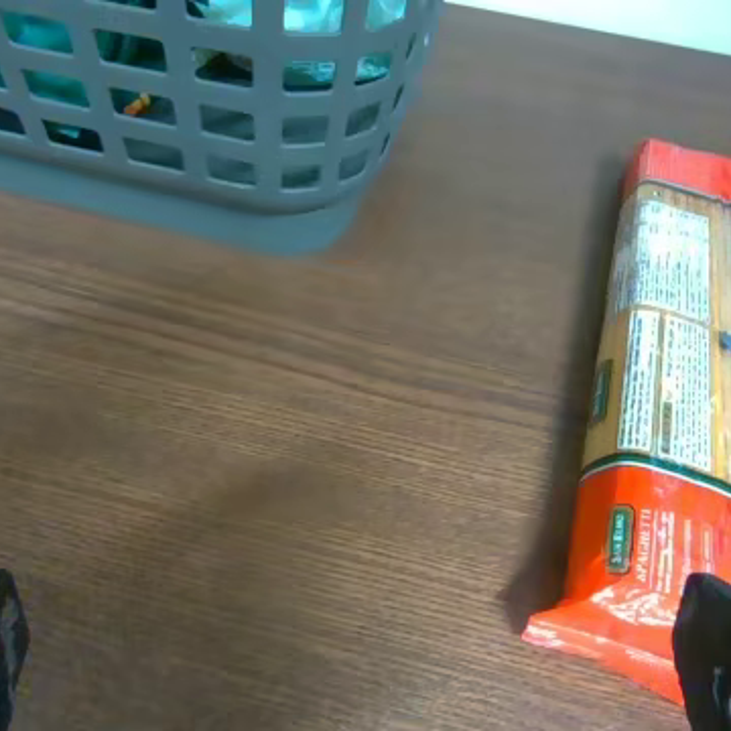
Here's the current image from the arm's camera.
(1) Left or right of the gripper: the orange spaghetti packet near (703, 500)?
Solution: right
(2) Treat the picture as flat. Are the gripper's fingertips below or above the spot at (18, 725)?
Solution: above
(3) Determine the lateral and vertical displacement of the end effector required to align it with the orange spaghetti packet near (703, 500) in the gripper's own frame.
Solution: right 11.4 cm, then down 5.8 cm
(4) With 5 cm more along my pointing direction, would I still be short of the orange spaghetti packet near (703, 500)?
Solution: yes
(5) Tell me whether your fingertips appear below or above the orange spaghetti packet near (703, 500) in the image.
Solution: below
